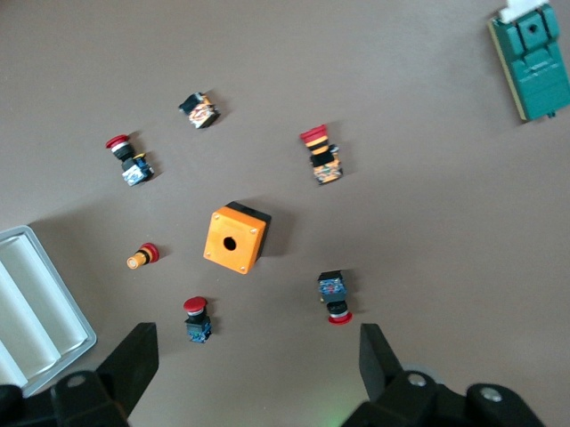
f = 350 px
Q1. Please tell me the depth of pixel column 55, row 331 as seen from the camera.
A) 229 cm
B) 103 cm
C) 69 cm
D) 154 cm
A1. C

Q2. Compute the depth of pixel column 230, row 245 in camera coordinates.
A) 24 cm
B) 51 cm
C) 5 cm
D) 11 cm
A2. B

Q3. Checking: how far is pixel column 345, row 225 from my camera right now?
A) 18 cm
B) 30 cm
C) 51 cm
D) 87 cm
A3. C

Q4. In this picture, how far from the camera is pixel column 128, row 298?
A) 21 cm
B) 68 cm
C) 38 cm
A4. B

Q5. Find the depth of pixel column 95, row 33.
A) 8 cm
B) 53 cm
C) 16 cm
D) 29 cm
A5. B

